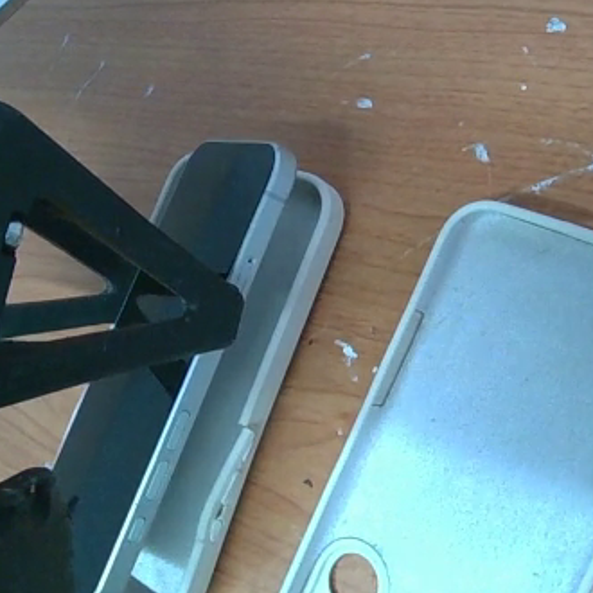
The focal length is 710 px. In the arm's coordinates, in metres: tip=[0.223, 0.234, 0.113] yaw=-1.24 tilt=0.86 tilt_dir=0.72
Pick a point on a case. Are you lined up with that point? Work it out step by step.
Case: pixel (520, 403)
Where the gripper would land if lowered straight down: (557, 494)
Error right in the image ~ -0.009 m
Error up in the image ~ 0.024 m
Image right, in the arm's axes = (cos(yaw), sin(yaw)) = (cos(-1.24), sin(-1.24)) = (0.325, -0.946)
Image up, in the arm's axes = (-sin(yaw), cos(yaw)) = (0.946, 0.325)
Move = error right * image right + error up * image up = -0.009 * (0.325, -0.946) + 0.024 * (0.946, 0.325) = (0.020, 0.016) m
New position = tip + move = (0.223, 0.234) + (0.020, 0.016) = (0.243, 0.250) m
Length of the move = sqrt(0.020**2 + 0.016**2) = 0.026 m
Lined up (within 0.02 m)? 0.026 >= 0.02, so no
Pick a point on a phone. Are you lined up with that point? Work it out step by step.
Phone: pixel (225, 196)
Where the gripper would land if lowered straight down: (557, 494)
Error right in the image ~ -0.087 m
Error up in the image ~ 0.087 m
Image right, in the arm's axes = (cos(yaw), sin(yaw)) = (cos(-1.24), sin(-1.24)) = (0.325, -0.946)
Image up, in the arm's axes = (-sin(yaw), cos(yaw)) = (0.946, 0.325)
Move = error right * image right + error up * image up = -0.087 * (0.325, -0.946) + 0.087 * (0.946, 0.325) = (0.054, 0.111) m
New position = tip + move = (0.223, 0.234) + (0.054, 0.111) = (0.277, 0.345) m
Length of the move = sqrt(0.054**2 + 0.111**2) = 0.123 m
Lined up (within 0.02 m)? 0.123 >= 0.02, so no
